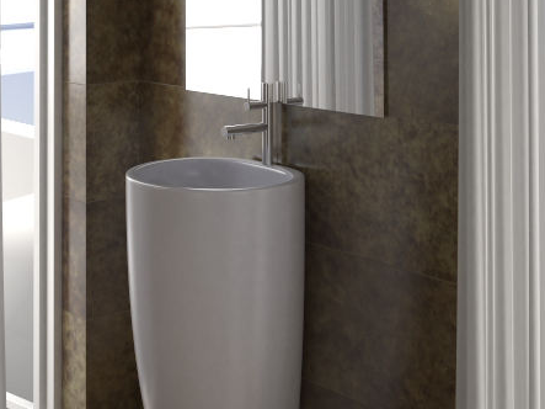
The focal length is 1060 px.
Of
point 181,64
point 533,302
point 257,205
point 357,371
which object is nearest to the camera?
point 533,302

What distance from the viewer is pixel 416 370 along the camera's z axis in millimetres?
2701

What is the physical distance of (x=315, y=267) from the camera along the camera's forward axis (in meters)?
2.90

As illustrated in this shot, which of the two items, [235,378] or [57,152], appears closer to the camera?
[235,378]

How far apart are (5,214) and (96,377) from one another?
594 millimetres

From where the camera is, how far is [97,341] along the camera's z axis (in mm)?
3428

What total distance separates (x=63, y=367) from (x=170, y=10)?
1.17 metres

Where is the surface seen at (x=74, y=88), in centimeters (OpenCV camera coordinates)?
(-61, -35, 328)

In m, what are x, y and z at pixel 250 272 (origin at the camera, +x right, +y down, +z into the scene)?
(-0.06, 0.15, 2.64)

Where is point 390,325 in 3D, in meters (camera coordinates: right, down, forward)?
(0.28, 0.27, 2.74)

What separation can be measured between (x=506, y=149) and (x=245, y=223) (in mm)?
634

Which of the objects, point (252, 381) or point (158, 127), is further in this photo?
point (158, 127)

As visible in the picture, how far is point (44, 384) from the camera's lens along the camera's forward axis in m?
3.56

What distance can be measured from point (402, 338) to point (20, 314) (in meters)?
1.42

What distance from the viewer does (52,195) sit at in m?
3.39

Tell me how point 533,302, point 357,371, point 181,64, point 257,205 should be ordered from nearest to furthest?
point 533,302, point 257,205, point 357,371, point 181,64

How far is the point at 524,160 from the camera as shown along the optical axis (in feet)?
7.66

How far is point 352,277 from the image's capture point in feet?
9.21

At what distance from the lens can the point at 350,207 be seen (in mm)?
2774

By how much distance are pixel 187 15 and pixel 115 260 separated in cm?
81

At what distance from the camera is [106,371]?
11.4ft

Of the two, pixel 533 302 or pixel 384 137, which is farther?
pixel 384 137

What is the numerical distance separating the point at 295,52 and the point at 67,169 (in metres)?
0.94
